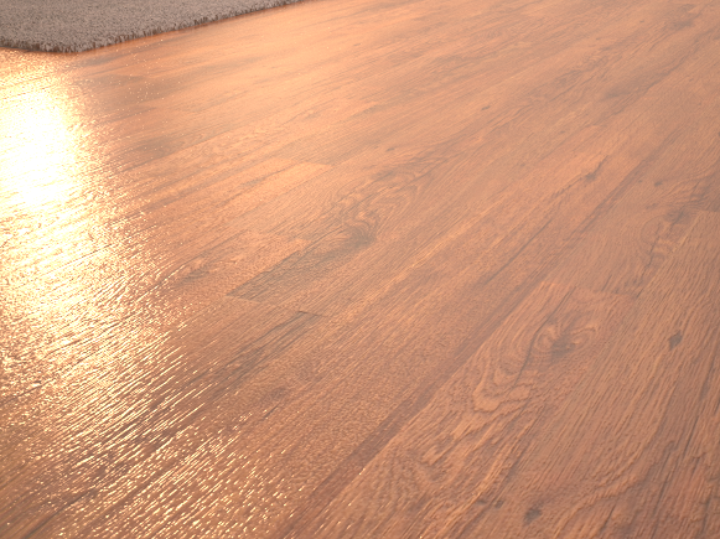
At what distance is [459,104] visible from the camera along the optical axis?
1.99 m

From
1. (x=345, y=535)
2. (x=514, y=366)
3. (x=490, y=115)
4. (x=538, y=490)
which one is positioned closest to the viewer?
(x=345, y=535)

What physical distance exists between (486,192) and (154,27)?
150cm

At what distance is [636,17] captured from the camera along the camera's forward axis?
3064 millimetres

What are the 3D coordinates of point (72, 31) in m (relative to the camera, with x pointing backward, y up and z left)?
(-2.62, 0.56, 0.68)

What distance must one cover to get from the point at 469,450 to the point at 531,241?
51 centimetres

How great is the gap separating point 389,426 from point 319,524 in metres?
0.15

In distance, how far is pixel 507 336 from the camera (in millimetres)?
1031

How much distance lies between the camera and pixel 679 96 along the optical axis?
2.09 metres

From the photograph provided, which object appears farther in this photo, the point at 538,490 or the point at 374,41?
the point at 374,41

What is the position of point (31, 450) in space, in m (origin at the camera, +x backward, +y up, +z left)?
(-0.81, -0.14, 0.25)

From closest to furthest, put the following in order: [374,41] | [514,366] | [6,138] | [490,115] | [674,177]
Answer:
[514,366]
[674,177]
[6,138]
[490,115]
[374,41]

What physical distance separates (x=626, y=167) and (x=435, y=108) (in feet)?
1.50

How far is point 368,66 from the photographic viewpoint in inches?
92.3

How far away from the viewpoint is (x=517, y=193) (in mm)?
1472

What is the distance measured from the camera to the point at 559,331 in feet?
3.42

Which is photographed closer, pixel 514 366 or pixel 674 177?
pixel 514 366

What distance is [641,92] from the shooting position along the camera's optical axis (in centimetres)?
212

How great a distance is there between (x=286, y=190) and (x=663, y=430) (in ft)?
2.41

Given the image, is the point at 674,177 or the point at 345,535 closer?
the point at 345,535

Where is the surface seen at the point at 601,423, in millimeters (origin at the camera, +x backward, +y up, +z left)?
(-873, -123, -192)

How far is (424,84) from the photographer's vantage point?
2163 mm

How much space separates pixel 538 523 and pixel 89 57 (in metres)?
1.93
